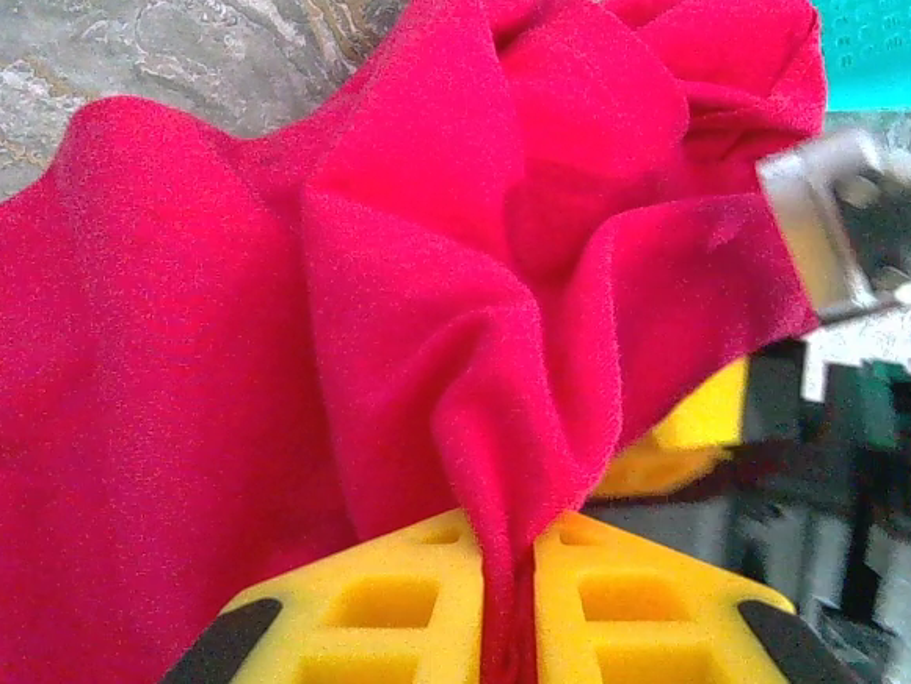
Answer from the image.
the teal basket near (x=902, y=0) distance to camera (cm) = 30.6
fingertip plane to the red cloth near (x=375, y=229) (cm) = 4.3
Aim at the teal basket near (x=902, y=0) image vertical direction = up
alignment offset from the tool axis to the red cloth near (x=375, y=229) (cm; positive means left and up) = (+2.5, +3.5)
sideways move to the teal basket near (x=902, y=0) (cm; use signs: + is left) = -19.8
